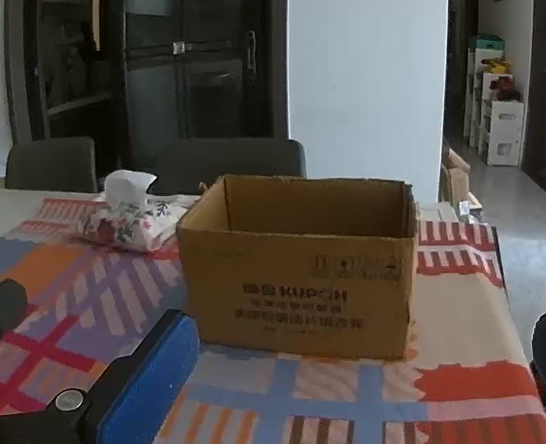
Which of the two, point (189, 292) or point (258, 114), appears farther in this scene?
point (258, 114)

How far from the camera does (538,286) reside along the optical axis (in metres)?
1.612

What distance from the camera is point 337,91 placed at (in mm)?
1472

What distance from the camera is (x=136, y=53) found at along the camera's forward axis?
170.2 cm

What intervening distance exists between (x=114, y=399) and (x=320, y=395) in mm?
331

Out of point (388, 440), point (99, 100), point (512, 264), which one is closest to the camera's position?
point (388, 440)

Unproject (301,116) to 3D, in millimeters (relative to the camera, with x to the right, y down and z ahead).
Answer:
(101, -396, 1539)

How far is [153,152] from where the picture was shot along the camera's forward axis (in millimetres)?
1890

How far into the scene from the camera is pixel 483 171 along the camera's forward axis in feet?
10.410

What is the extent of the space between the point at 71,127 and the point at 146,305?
7.417ft

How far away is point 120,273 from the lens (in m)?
0.614

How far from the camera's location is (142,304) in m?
0.539

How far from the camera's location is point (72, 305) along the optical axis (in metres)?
0.537

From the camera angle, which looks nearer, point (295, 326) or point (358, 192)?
point (295, 326)

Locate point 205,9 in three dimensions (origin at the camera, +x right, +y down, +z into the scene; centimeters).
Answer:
(-31.7, -86.3, 155.5)

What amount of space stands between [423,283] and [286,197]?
0.218m

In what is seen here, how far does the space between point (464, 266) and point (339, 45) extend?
3.622 feet

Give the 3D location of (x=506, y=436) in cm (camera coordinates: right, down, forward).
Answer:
(19.0, 19.4, 28.6)

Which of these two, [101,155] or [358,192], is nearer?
[358,192]

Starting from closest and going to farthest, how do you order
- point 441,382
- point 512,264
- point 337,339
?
point 441,382, point 337,339, point 512,264

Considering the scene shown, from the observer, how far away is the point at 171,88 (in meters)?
1.735

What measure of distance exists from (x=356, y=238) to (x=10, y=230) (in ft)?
2.607

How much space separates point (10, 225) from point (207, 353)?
2.169 feet
